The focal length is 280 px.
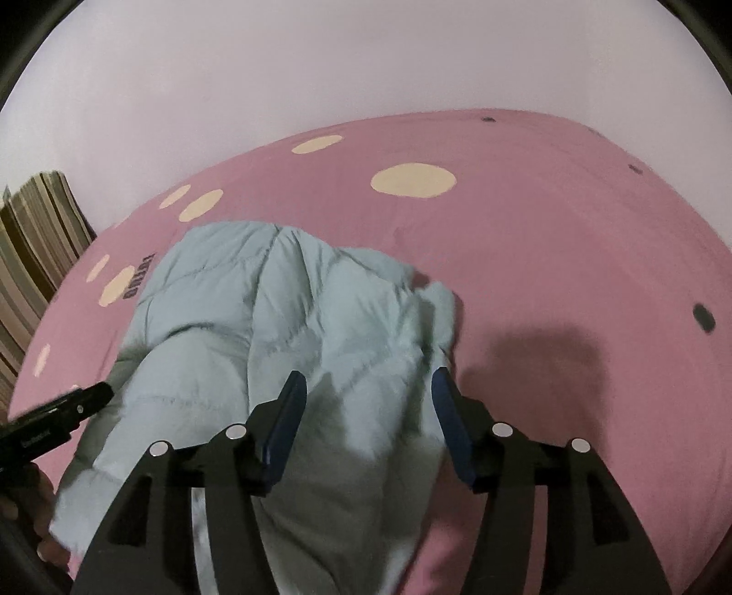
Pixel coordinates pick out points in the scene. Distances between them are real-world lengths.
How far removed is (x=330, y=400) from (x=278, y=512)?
6.2 cm

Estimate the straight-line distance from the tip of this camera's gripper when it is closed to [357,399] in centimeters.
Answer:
1.0

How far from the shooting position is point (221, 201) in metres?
0.409

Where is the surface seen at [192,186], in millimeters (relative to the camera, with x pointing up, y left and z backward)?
(293, 419, -534)

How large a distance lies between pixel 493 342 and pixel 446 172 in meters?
0.239

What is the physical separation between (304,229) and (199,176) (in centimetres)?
53.3

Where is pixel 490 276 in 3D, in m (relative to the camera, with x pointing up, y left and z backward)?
(0.024, -0.096, -0.199)

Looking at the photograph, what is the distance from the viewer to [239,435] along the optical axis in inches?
2.76

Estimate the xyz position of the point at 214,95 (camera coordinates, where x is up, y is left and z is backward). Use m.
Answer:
(0.485, 0.346, -0.429)

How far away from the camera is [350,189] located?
1.050 ft

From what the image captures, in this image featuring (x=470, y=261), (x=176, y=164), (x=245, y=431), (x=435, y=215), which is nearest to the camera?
(x=245, y=431)

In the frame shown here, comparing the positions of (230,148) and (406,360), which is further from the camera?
(230,148)

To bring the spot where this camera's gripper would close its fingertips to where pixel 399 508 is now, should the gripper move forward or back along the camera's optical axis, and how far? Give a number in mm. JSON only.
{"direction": "back", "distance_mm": 21}

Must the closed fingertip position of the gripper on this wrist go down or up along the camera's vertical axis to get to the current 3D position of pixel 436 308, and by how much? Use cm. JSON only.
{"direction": "up", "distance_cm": 3.6}

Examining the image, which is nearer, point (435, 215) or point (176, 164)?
point (435, 215)

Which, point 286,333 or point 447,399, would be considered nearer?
point 447,399

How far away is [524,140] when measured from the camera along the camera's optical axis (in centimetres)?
36.6

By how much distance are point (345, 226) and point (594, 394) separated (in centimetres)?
25.7

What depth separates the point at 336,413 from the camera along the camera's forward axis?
5.06 inches

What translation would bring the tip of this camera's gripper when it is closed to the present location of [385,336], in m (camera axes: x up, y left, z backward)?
(0.021, -0.010, -0.024)

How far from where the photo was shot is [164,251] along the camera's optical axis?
1.168 feet

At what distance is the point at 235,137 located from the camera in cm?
52.0

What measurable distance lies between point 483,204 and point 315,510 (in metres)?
0.290

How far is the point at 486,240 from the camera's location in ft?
0.734

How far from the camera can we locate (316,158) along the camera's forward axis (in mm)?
417

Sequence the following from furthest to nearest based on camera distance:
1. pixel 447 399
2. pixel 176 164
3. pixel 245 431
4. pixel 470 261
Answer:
1. pixel 176 164
2. pixel 470 261
3. pixel 447 399
4. pixel 245 431

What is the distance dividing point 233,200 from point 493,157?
1.333 feet
